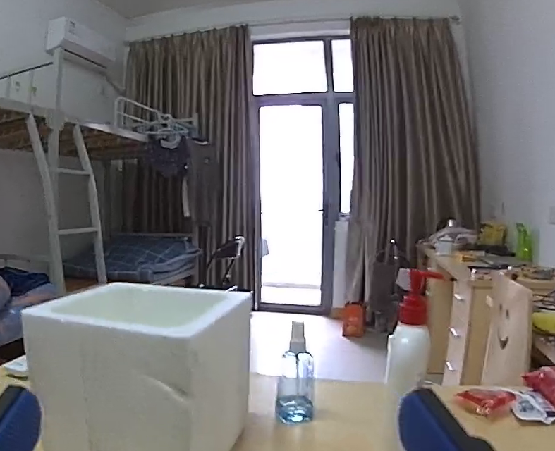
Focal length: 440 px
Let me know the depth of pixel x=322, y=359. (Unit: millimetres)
2739mm
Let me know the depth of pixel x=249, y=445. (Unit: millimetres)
423mm
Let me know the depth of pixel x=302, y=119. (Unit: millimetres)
3972mm
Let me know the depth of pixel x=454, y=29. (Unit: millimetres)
3490mm
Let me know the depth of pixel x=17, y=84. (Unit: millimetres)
2701mm
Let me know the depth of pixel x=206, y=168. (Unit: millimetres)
3752mm
